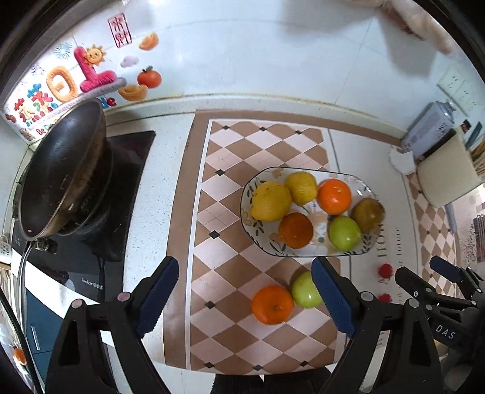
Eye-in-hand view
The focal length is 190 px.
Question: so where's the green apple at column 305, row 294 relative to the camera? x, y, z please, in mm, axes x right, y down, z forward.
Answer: (89, 128, 235)

